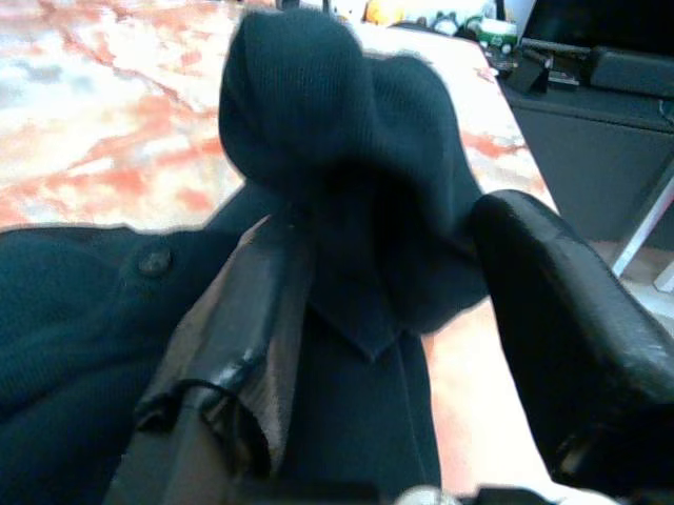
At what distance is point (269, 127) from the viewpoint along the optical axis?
79 millimetres

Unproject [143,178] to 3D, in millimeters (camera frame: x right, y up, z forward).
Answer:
(-121, 43, 267)

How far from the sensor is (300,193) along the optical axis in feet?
0.307

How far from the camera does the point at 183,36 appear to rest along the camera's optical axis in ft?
1.621

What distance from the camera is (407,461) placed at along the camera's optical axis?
11.2 centimetres

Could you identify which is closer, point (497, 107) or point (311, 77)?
point (311, 77)

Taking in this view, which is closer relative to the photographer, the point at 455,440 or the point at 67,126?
the point at 455,440

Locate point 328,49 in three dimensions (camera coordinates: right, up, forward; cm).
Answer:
(-0.1, 3.4, 7.3)

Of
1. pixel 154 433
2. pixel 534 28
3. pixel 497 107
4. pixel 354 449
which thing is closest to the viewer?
pixel 154 433

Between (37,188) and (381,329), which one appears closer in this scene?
(381,329)

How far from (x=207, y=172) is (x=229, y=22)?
0.374 meters

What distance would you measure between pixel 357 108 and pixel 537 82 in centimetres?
101.8

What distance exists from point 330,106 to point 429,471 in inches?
4.25

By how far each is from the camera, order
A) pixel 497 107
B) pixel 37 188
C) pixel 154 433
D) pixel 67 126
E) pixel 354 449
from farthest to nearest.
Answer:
pixel 497 107
pixel 67 126
pixel 37 188
pixel 354 449
pixel 154 433

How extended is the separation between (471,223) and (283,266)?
0.162ft

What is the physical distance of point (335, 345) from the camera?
4.92 inches

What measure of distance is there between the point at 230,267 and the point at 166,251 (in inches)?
2.32

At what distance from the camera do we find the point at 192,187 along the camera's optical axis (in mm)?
265

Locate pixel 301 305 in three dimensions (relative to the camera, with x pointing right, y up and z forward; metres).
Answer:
(-0.006, -0.010, 0.075)

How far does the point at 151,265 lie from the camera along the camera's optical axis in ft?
0.379

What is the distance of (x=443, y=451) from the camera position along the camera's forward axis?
15.2cm

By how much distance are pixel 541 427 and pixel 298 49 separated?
2.88 inches

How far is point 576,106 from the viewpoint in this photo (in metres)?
0.906
